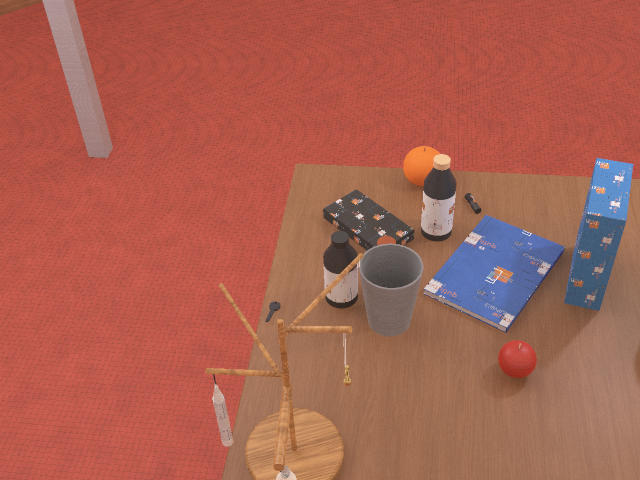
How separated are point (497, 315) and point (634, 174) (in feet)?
5.458

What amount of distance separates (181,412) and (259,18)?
216.3 cm

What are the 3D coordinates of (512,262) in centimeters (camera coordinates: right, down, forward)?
(34.9, 4.1, 145.6)

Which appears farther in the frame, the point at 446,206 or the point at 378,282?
the point at 446,206

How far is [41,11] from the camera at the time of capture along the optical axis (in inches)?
151.35

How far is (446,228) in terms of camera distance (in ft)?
4.935

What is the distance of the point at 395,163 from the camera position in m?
2.882

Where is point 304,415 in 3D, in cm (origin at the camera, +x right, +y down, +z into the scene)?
(-2.4, 27.0, 123.2)

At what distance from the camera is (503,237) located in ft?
4.935

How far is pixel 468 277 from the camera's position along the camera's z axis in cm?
143.3

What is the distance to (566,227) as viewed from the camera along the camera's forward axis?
1.536 metres

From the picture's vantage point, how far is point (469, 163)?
9.402ft

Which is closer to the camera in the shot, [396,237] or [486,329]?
[486,329]

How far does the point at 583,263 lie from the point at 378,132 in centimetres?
177.1

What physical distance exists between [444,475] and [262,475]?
10.39 inches

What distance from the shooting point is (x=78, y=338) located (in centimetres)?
234.1

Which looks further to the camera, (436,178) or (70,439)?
(70,439)
